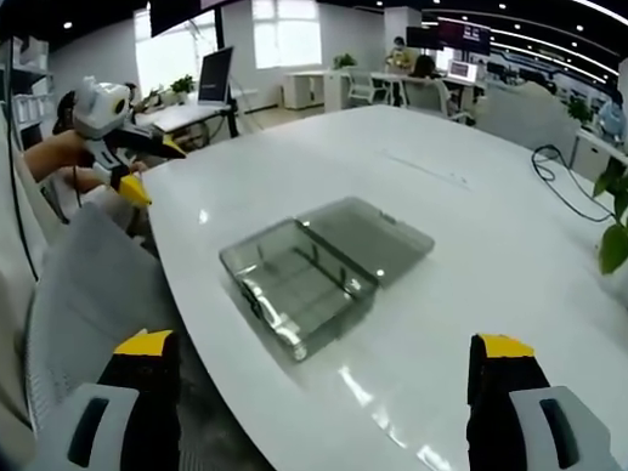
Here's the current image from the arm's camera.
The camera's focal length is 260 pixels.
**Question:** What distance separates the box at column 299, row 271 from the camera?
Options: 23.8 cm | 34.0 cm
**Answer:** 34.0 cm

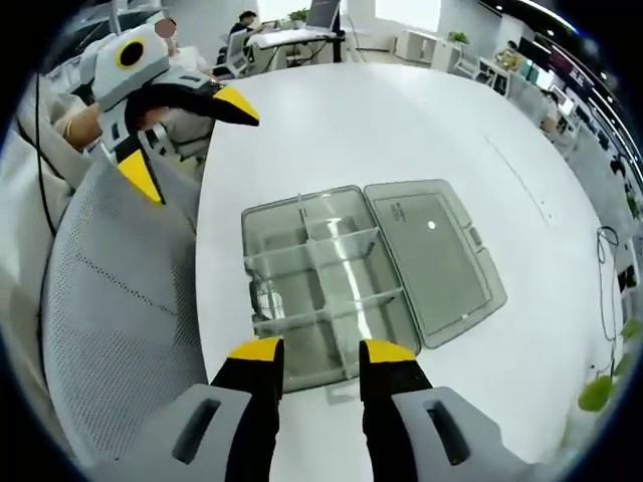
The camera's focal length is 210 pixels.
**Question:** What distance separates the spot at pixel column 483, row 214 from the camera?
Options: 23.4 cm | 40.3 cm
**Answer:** 23.4 cm

